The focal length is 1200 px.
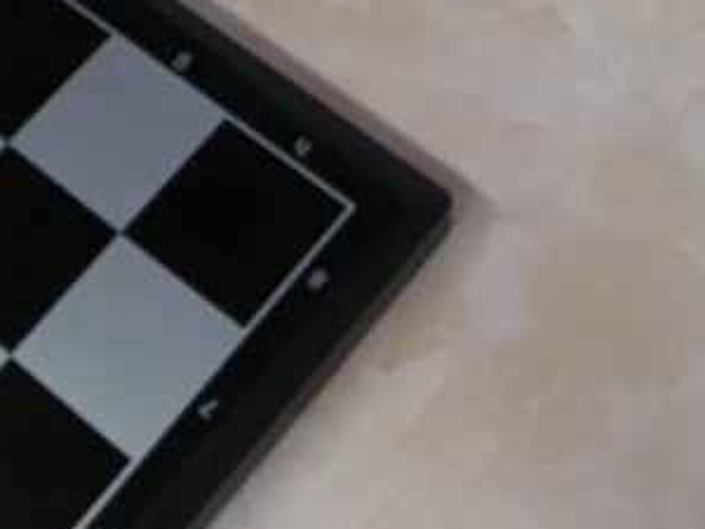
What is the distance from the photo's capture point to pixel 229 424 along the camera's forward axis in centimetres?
21.9

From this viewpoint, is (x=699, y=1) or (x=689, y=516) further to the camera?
(x=699, y=1)

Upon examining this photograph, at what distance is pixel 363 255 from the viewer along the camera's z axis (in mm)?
229

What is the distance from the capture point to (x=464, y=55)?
0.859 ft

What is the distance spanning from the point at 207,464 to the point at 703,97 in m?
0.134

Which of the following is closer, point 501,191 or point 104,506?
point 104,506

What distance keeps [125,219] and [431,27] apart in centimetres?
8.3

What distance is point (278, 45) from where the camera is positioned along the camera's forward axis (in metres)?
0.263

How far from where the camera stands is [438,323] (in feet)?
0.790

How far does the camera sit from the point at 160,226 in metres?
0.231

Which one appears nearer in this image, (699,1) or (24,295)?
(24,295)

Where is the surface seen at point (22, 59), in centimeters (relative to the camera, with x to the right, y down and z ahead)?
(-6.9, -4.3, 24.5)

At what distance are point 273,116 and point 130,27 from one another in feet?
0.123

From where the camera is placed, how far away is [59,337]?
224 millimetres

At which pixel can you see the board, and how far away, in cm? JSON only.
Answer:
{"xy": [83, 344], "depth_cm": 22.4}

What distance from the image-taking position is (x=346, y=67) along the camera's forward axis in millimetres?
261

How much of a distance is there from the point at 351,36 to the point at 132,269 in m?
0.075

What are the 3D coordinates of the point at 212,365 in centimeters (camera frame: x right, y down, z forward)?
(-2.6, 1.9, 22.2)
